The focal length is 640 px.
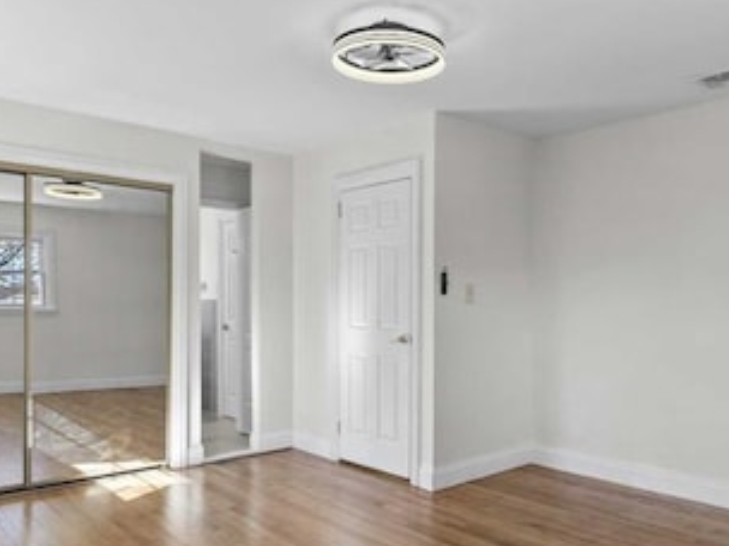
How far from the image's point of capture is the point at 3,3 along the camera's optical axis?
2.86 metres

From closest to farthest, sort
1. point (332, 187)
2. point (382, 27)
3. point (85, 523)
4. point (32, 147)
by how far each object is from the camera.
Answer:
1. point (382, 27)
2. point (85, 523)
3. point (32, 147)
4. point (332, 187)

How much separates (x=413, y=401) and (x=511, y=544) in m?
1.30

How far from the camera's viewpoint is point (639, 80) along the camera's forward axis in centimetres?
359

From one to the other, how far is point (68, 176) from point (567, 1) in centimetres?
344

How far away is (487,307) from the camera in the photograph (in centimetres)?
461

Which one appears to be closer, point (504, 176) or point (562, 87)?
point (562, 87)

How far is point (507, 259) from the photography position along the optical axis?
477cm

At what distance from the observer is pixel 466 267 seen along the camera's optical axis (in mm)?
4477

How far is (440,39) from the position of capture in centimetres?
301

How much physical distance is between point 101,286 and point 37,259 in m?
0.44

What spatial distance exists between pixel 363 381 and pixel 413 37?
272 cm

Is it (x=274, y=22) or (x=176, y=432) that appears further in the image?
(x=176, y=432)

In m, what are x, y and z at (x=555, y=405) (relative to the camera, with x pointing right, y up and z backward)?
(1.47, -1.02, -4.76)

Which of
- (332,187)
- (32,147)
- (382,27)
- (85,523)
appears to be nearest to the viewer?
(382,27)

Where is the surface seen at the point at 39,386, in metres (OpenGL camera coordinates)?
(-2.17, -0.77, -4.44)

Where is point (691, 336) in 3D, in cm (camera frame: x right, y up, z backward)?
(214, -42, -399)

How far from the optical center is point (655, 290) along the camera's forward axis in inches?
165

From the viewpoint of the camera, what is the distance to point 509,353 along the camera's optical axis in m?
4.74

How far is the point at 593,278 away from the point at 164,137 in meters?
3.34

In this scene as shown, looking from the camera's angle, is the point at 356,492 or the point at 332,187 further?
the point at 332,187

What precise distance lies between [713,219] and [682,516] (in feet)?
6.04

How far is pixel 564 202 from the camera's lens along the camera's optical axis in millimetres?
4768
